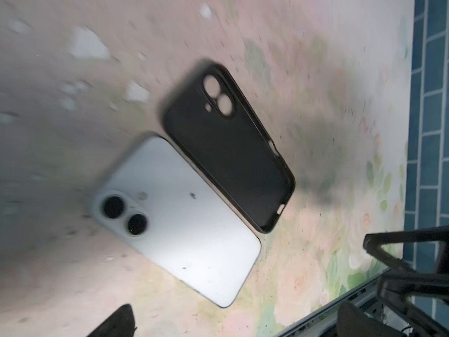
For the TCP to aim directly at the white phone located at 157,205, the required in-plane correction is 5.8cm left and 0.7cm up.
For the TCP to aim directly at the black phone case located at 225,143, the required in-plane correction is 0.6cm left and 3.9cm up.
The camera is separated from the black phone case located at 225,143 by 19.4cm.
The white phone located at 157,205 lies ahead of the gripper tips, along the gripper axis, by 7.9cm.
